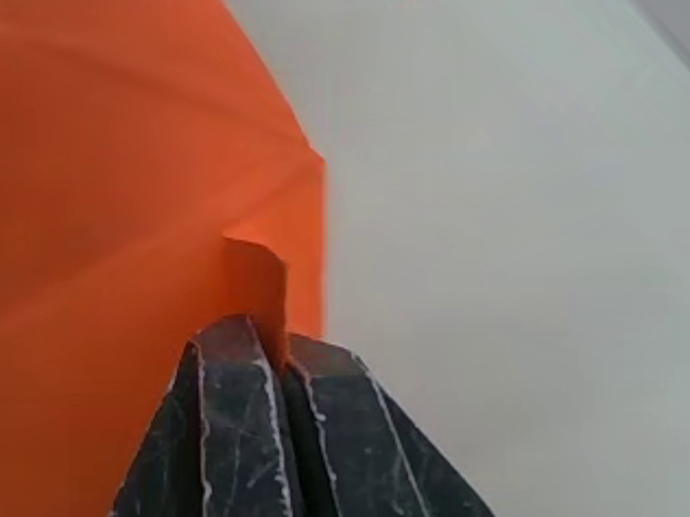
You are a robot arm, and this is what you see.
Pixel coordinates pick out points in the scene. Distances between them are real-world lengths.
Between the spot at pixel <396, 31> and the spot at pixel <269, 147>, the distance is 2 inches.
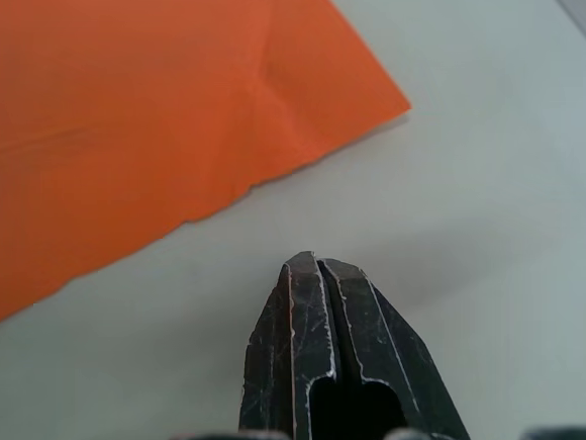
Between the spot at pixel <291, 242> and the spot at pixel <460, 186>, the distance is 2 inches.
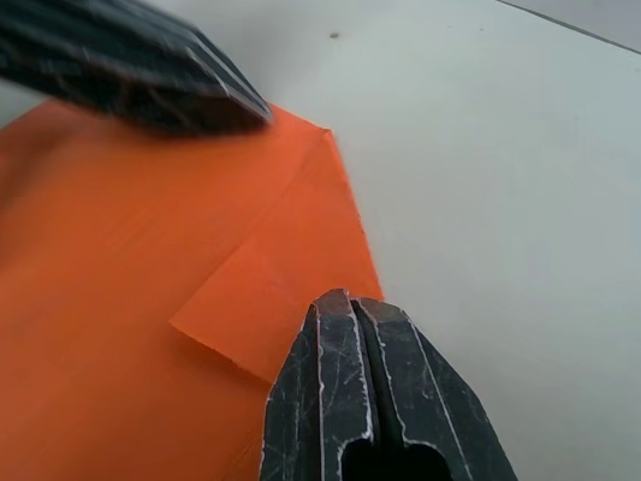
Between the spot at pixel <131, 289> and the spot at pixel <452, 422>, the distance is 3 inches.
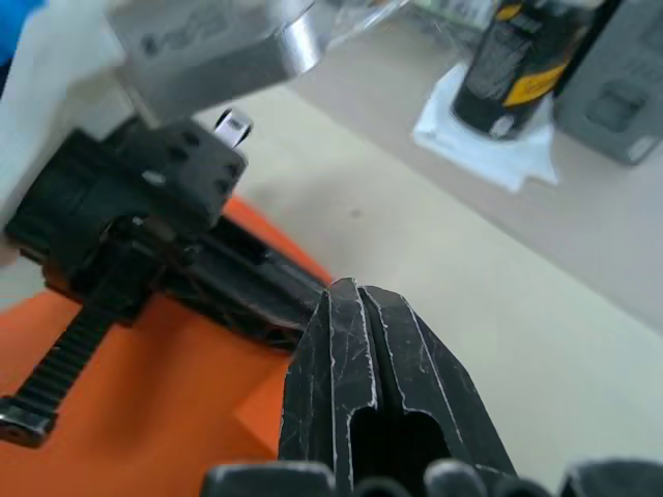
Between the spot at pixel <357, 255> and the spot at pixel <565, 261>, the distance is 5 inches.
